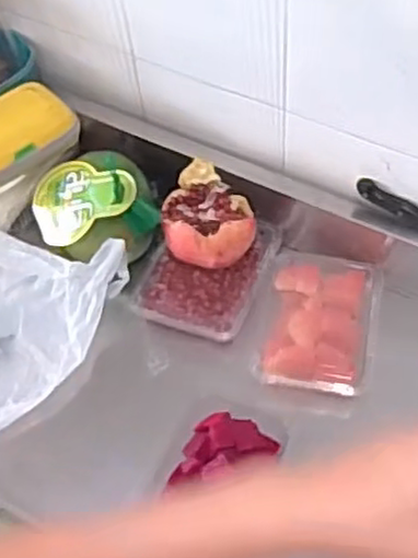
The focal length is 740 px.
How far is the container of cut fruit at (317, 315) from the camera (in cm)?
84.6
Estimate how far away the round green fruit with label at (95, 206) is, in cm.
85.2
